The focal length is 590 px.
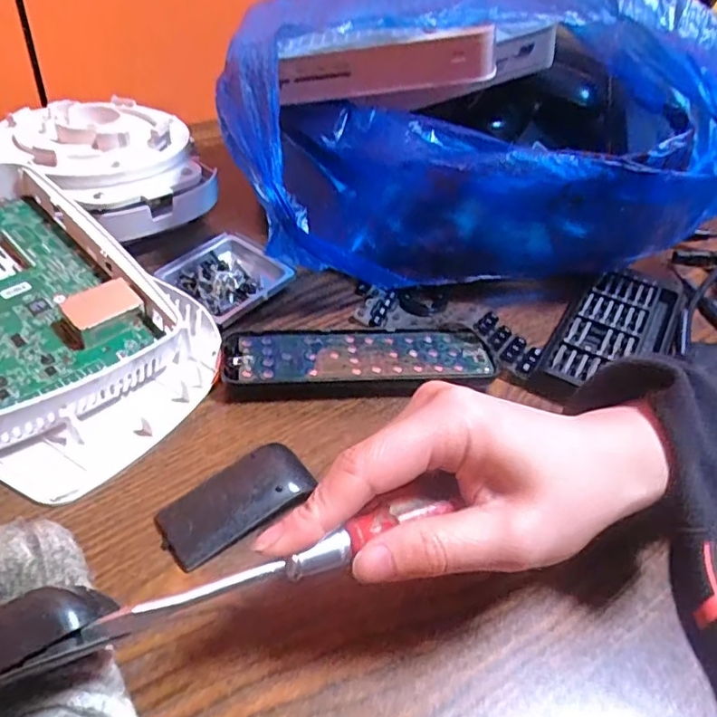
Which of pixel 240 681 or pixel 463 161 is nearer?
pixel 240 681

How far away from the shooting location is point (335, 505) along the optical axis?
0.18m

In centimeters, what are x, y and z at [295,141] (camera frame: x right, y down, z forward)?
(-4.4, -15.2, 41.4)

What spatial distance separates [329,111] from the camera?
403 millimetres

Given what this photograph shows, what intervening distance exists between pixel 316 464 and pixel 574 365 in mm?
169

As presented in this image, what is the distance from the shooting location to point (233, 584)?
17.9 centimetres

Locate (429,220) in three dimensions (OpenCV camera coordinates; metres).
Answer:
(0.048, -0.094, 0.401)

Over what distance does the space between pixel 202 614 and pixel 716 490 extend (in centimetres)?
20.6

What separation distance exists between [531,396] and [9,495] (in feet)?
0.90

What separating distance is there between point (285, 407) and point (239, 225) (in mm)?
231

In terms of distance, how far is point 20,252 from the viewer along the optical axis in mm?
348

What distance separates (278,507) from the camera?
0.26m

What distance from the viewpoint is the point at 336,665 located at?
22.5 centimetres

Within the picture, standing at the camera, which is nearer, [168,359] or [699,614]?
[699,614]

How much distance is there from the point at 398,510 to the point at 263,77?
261mm

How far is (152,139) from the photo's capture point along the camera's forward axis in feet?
1.36

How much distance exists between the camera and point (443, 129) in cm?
37.9

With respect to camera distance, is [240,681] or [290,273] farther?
[290,273]

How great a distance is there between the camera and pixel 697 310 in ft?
1.36

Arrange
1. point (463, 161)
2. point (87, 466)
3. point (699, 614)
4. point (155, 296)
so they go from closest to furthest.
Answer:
point (699, 614), point (87, 466), point (155, 296), point (463, 161)

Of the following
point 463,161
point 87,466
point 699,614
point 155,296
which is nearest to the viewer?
point 699,614

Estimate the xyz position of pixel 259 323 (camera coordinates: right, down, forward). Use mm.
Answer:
(-63, -22, 375)

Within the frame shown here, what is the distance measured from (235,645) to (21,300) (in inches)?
8.62
